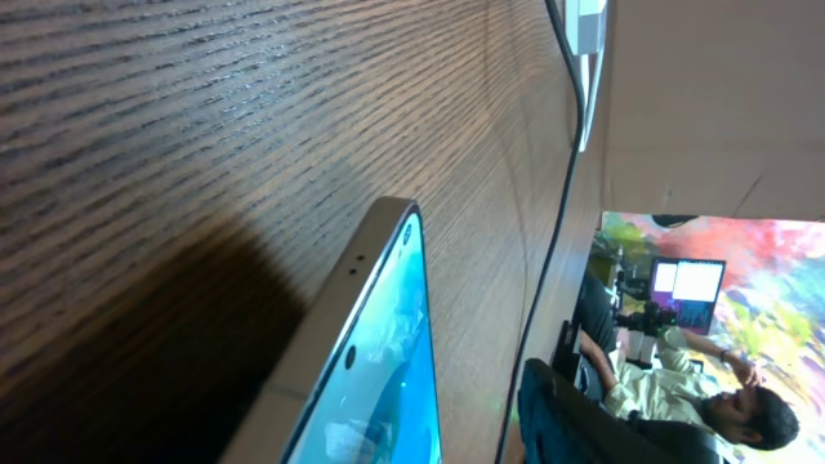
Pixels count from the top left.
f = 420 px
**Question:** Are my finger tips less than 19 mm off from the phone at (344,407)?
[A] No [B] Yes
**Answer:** [A]

